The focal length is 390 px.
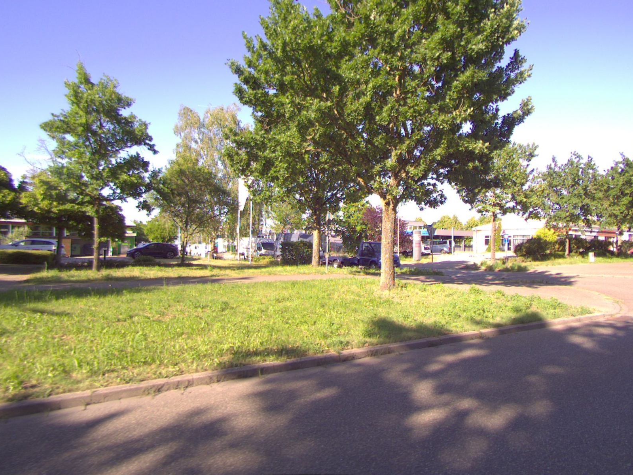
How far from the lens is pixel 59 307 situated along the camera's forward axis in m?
8.12

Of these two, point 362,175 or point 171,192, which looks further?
point 171,192

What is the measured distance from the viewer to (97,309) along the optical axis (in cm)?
810

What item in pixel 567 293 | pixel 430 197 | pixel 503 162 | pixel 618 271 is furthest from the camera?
pixel 503 162

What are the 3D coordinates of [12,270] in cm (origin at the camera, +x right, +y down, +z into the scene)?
(-1182, 124, 1495)

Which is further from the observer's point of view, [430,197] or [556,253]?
[556,253]

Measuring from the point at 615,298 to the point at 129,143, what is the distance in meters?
18.3

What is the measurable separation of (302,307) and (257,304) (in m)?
1.12

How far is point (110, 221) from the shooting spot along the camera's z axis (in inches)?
727

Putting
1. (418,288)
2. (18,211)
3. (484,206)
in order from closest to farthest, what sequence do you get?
(418,288) → (18,211) → (484,206)

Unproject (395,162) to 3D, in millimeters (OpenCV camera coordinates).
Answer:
(2450, -2213, 12079)

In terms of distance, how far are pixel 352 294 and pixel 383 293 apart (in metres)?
1.31

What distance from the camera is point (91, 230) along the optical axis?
60.5ft

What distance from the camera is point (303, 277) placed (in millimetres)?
14296

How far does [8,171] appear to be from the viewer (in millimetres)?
15761

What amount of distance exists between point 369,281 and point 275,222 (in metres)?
42.2

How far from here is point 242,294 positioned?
35.3 feet

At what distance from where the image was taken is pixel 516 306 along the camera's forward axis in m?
9.01

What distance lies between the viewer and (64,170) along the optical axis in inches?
573

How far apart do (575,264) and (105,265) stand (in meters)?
30.1

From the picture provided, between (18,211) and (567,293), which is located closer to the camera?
(567,293)

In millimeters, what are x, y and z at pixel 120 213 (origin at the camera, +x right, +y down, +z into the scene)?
(-9973, -1168, 19685)

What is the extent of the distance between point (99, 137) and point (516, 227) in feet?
213
